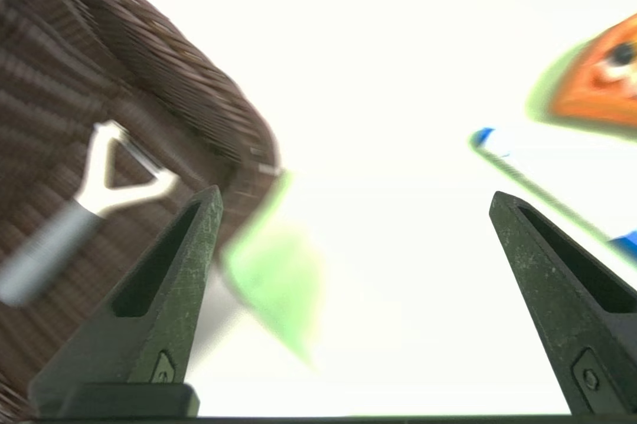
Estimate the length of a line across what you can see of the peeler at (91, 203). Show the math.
Real size ~ 14.0 cm
Edges: (4, 303), (140, 148)
Apparent size = sqrt((140 - 4)**2 + (303 - 148)**2) = 206 px
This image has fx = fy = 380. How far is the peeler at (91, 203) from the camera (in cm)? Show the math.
Distance from the camera = focal length * real size / apparent size = 380 * 14.0 / 206 = 25.8 cm
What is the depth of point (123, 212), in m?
0.28
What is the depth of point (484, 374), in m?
0.25
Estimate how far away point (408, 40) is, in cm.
28.1
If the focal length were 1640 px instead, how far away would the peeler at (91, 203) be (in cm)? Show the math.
Distance from the camera = focal length * real size / apparent size = 1640 * 14.0 / 206 = 111.5 cm
